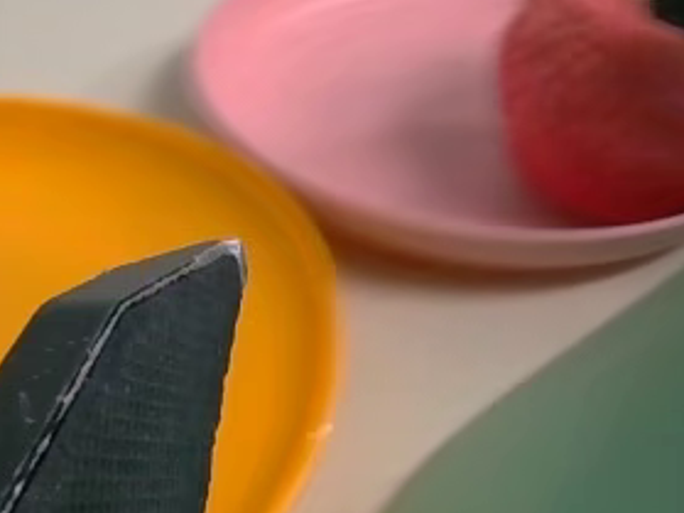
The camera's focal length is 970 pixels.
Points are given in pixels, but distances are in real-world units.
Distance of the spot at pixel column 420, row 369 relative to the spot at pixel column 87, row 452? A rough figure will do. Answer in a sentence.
The segment joining the spot at pixel column 87, row 452 and the spot at pixel column 420, row 369 has a length of 16 cm.
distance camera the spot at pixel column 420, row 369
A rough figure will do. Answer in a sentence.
In this image, the depth of the spot at pixel column 420, row 369 is roughly 23 cm.
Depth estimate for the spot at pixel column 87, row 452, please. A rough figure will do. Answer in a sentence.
The z-distance from the camera to the spot at pixel column 87, row 452 is 7 cm.
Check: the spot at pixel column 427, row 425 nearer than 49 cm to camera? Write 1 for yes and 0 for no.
1
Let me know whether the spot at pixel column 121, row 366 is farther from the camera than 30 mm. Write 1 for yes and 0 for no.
1
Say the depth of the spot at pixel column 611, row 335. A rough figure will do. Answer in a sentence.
Relative to the camera, the spot at pixel column 611, row 335 sits at a depth of 24 cm.
